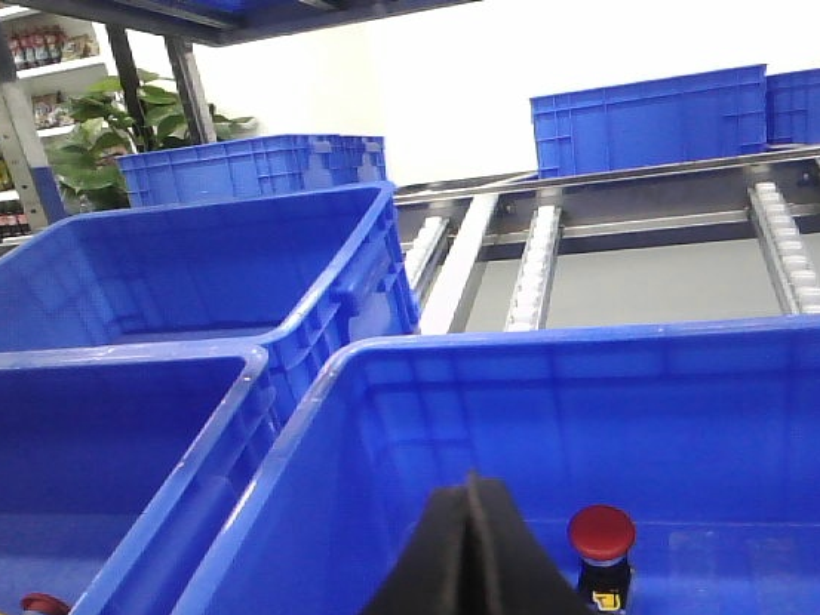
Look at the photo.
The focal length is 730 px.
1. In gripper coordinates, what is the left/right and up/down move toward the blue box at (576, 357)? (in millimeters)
The sideways and vertical offset from the gripper's axis to the blue box at (576, 357) is 71 millimeters to the right and 100 millimeters down.
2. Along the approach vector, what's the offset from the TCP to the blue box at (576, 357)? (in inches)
Estimated 12.8 inches.
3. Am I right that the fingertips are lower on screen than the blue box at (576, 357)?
Yes.
